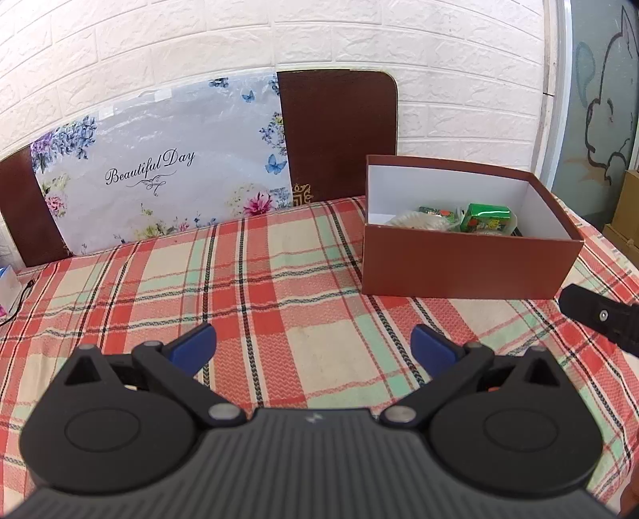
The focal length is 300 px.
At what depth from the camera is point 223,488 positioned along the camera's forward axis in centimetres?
3.8

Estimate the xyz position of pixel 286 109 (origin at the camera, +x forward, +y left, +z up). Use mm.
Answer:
(432, 38, 237)

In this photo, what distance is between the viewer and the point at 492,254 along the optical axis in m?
0.272

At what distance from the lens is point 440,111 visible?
504 millimetres

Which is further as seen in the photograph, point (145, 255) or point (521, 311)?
point (145, 255)

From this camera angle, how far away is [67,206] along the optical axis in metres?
0.408

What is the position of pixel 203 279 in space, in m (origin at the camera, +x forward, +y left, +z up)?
(0.381, 0.143, -0.028)

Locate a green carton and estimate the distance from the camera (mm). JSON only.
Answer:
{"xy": [485, 217], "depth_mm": 340}

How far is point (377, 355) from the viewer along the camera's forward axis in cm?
28.0

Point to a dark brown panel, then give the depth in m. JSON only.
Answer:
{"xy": [340, 131], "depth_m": 0.471}

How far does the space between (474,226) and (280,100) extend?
1.130 feet

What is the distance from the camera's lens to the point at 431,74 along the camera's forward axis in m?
0.454

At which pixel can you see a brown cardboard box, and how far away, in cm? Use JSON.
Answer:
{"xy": [463, 263], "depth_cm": 28.9}

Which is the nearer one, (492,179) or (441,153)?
(492,179)

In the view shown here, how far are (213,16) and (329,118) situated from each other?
26.1cm

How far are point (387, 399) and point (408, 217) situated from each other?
0.245m

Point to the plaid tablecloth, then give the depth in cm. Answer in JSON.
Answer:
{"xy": [260, 288], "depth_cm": 36.4}

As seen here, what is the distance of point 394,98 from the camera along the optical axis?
45.6 centimetres

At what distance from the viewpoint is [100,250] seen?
0.480 metres

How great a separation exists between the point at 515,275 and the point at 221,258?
1.268 feet

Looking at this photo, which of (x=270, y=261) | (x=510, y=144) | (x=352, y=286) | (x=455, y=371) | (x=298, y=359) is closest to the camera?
(x=455, y=371)
